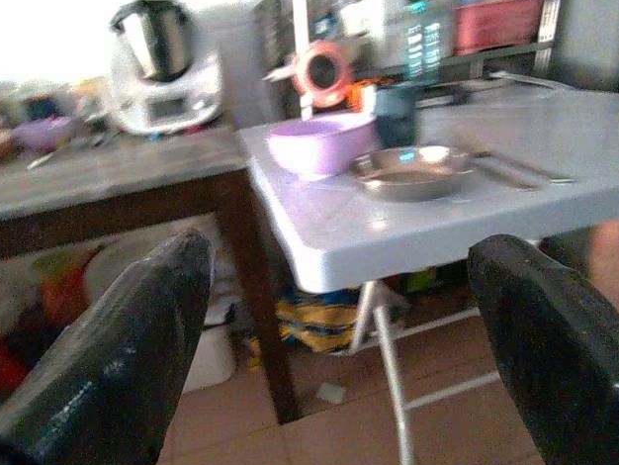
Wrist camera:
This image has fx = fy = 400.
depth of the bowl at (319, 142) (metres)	0.47
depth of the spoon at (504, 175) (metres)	0.45
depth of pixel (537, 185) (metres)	0.41
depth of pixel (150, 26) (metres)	0.95
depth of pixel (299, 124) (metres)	0.58
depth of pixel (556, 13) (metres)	1.06
